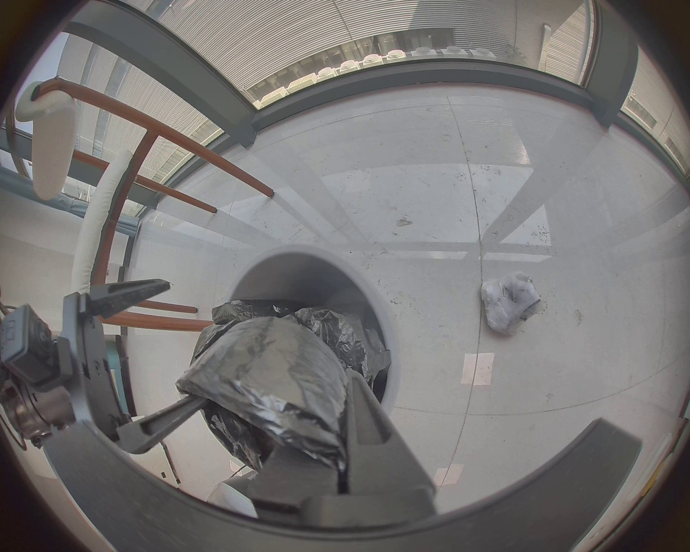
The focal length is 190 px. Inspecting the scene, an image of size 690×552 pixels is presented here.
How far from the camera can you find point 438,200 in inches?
14.36

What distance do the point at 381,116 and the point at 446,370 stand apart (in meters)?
0.683

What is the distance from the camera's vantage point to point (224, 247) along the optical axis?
2.001 ft

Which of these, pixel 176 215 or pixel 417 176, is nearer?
pixel 417 176

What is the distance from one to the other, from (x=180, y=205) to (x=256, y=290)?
123.6 centimetres

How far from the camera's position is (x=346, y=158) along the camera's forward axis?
0.469m

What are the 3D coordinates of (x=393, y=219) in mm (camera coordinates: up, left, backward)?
(128, -106, -396)

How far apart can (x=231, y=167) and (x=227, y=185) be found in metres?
0.364

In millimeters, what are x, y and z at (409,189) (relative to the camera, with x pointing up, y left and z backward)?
(202, -148, -392)

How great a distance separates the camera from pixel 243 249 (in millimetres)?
565

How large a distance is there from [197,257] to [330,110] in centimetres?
80.2

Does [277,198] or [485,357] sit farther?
[277,198]

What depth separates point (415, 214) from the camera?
0.379 metres

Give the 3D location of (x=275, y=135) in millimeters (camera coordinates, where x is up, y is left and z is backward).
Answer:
(576, 283, -618)

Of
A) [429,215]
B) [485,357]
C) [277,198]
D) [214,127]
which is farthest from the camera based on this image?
[214,127]

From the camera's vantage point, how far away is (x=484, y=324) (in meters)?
0.300

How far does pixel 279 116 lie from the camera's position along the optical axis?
0.597 metres

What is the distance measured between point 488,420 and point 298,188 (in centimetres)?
74.9

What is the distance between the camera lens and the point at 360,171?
446 millimetres

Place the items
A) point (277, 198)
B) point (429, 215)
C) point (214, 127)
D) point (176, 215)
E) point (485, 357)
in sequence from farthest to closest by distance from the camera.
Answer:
point (176, 215)
point (214, 127)
point (277, 198)
point (429, 215)
point (485, 357)

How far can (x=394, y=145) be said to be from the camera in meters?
0.421

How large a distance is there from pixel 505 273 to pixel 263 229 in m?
0.634

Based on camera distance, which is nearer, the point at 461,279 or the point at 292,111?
the point at 461,279
